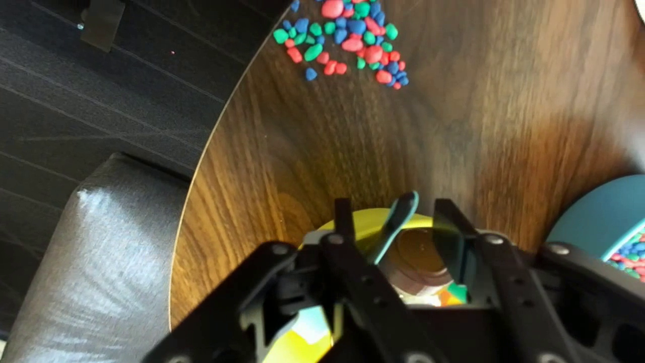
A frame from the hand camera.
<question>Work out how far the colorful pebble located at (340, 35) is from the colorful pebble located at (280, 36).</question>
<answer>3.2 cm</answer>
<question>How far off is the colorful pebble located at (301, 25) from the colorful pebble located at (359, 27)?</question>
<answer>3.1 cm</answer>
